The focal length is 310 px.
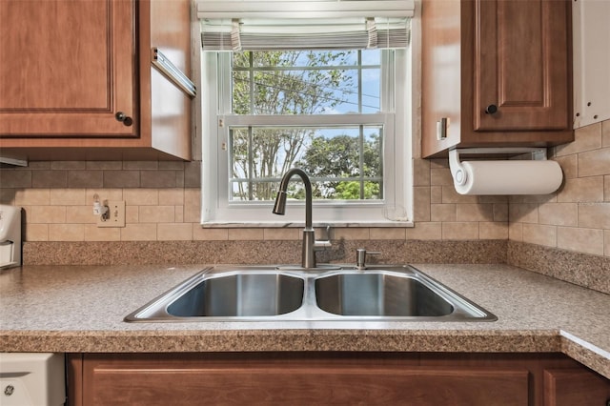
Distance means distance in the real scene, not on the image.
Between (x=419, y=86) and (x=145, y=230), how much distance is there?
1309 millimetres

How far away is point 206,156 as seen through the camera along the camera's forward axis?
1419mm

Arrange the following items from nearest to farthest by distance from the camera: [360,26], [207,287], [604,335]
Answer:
1. [604,335]
2. [207,287]
3. [360,26]

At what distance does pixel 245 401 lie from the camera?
66cm

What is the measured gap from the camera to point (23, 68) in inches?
38.3

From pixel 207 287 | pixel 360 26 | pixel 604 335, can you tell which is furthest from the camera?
pixel 360 26

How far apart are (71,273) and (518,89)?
1641 millimetres

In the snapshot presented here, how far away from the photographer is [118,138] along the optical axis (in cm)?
100

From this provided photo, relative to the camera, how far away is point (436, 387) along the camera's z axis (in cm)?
65

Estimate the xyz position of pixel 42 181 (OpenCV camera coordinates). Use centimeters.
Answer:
(-111, -9, 133)

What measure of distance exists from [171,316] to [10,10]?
3.54 feet

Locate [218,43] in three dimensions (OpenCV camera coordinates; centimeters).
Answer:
(-37, -69, 135)

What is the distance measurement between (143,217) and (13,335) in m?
0.73

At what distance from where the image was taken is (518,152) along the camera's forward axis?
3.89ft

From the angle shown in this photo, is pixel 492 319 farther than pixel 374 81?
No

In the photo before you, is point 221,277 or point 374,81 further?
point 374,81

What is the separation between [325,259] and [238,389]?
27.7 inches

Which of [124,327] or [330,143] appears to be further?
[330,143]

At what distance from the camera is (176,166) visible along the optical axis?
4.39 ft

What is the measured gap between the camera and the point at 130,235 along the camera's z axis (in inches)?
52.0

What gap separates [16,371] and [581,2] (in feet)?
5.63

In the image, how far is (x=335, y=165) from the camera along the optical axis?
1.48 metres

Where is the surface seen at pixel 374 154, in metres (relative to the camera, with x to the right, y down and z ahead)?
(0.32, -0.23, 1.47)
